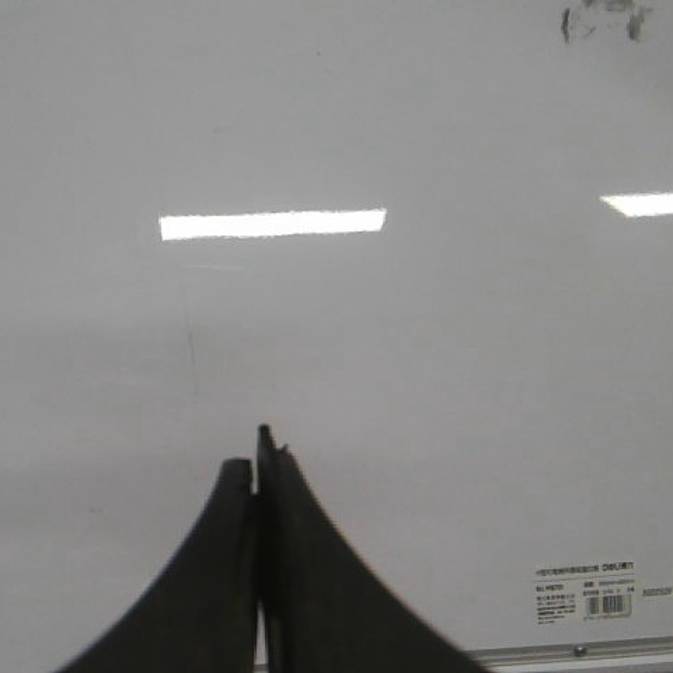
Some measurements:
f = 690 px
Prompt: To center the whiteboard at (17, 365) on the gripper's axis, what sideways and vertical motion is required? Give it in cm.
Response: Aligning the claw with the whiteboard at (17, 365) in the gripper's own frame takes 11.0 centimeters to the left and 5.9 centimeters down.

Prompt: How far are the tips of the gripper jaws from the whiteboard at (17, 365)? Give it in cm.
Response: It's 22.8 centimeters.

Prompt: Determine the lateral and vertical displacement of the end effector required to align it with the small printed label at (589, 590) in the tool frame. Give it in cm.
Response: The gripper should go 16.3 centimeters to the right and 17.3 centimeters down.

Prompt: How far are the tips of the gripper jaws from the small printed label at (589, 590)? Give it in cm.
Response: It's 29.6 centimeters.

